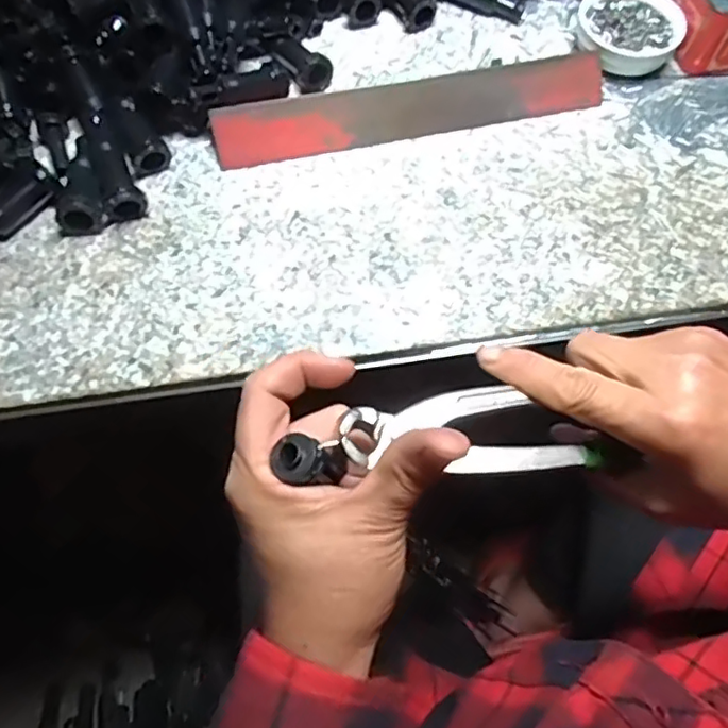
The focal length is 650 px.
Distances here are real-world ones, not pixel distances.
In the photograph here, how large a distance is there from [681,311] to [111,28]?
1.264 ft

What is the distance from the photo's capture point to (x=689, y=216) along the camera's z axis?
40.5cm

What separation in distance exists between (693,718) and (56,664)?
1.014 metres

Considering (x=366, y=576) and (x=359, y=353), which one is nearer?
(x=366, y=576)

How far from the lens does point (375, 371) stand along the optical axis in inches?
14.17

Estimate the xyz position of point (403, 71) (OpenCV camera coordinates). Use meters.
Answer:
(0.028, -0.207, 0.457)

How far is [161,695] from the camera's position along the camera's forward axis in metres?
1.007

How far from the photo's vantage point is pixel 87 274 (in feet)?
1.244

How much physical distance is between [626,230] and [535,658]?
25.6cm

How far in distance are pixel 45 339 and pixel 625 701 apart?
1.075 feet

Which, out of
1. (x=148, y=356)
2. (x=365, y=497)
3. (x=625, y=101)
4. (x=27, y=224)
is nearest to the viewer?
(x=365, y=497)

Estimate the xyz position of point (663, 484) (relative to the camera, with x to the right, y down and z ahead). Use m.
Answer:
(0.121, 0.049, 0.262)

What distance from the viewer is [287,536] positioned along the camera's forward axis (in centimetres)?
23.6

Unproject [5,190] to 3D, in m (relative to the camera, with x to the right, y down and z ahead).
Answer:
(-0.211, -0.102, 0.391)

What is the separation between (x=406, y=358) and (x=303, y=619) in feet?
0.530

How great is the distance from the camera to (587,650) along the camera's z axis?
32.3cm

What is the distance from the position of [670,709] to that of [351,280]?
0.836 ft

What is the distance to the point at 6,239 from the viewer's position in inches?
15.30

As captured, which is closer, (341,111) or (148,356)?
(148,356)

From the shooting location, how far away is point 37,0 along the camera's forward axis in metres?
0.400

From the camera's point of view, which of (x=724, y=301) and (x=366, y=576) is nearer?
(x=366, y=576)

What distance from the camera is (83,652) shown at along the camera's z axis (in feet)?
3.285

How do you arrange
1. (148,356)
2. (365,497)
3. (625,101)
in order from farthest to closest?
(625,101), (148,356), (365,497)
